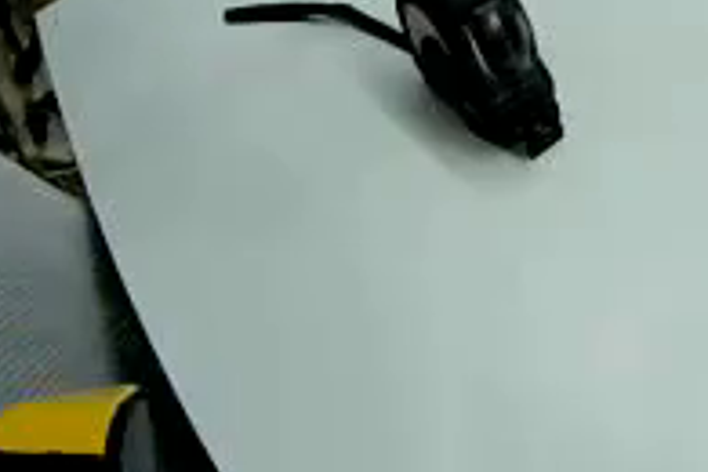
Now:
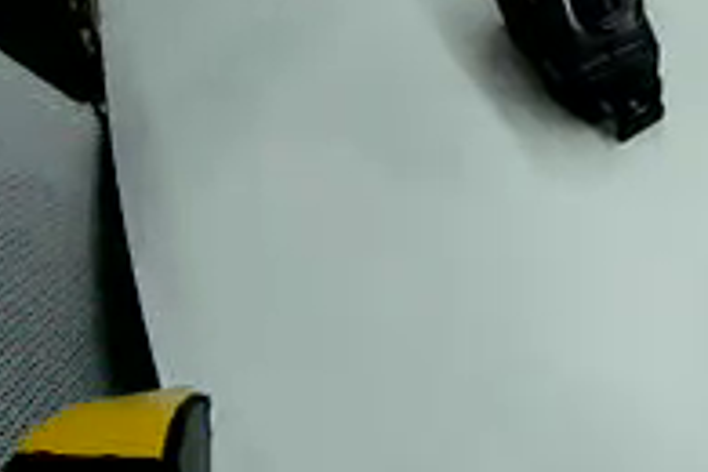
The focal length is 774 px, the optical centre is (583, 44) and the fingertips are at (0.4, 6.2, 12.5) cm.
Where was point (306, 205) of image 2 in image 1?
[281, 250]
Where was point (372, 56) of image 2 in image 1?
[311, 123]
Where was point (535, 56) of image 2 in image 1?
[454, 100]
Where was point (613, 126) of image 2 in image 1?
[524, 147]
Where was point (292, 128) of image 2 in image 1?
[257, 190]
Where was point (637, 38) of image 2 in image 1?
[534, 74]
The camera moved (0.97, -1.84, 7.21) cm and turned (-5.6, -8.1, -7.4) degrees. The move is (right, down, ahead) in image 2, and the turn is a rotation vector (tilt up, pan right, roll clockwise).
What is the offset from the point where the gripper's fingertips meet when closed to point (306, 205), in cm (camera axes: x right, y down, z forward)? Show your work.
Same point in image 1: (281, 250)
Lens distortion: too large to triangulate
Estimated depth ≈ 30.1 cm
Right of the camera ≈ -11.5 cm
Down from the camera ≈ 6.7 cm
From the fingertips = (right, down, depth) − fingertips = (-11.5, 6.7, 30.1) − (0.4, 6.2, 12.5) = (-11.9, 0.5, 17.6) cm
Between the fingers? no
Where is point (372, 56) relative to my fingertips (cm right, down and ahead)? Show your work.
Same point in image 1: (311, 123)
Lens distortion: too large to triangulate
Estimated depth ≈ 36.3 cm
Right of the camera ≈ -10.2 cm
Down from the camera ≈ 0.6 cm
From the fingertips = (right, down, depth) − fingertips = (-10.2, 0.6, 36.3) − (0.4, 6.2, 12.5) = (-10.6, -5.6, 23.8) cm
Between the fingers? no
